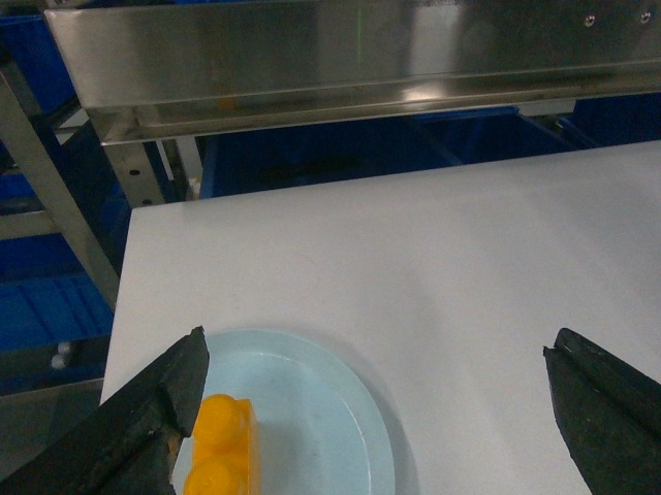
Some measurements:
1. Please report the distance between the lens and point 642,203. Report lengths in centimeters. A rough figure will do.
44
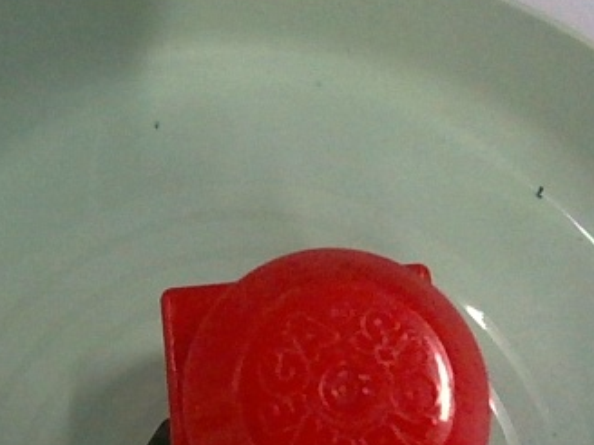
2. Please report the distance between the lens and point 276,328. Report lengths in centimeters. A rough figure will do.
7
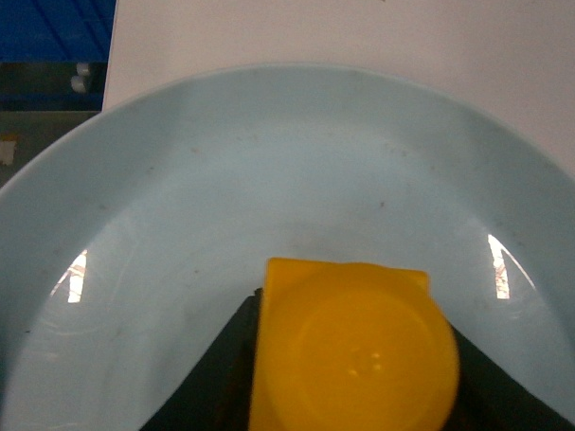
3. Please report the distance between the lens and point 188,34. Report lengths in centimeters. A rough figure will do.
14
